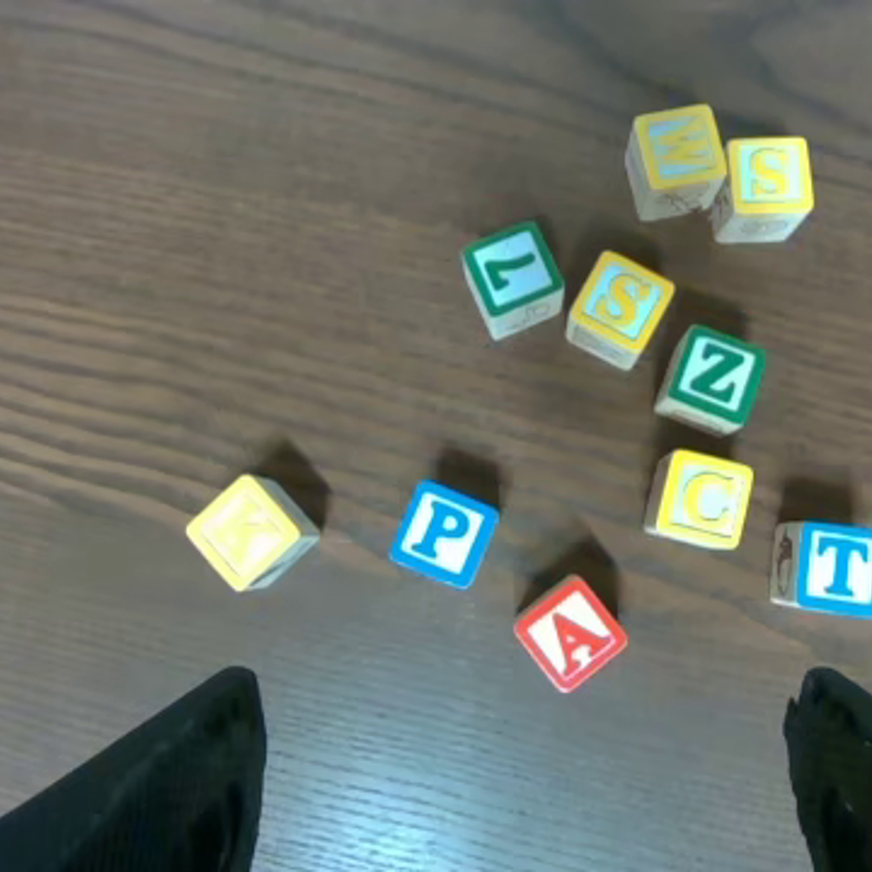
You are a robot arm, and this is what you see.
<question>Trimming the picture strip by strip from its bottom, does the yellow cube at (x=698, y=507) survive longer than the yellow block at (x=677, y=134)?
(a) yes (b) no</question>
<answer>b</answer>
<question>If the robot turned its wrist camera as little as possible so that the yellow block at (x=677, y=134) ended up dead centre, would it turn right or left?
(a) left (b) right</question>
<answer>b</answer>
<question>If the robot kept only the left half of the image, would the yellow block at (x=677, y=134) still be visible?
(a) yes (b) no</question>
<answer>b</answer>
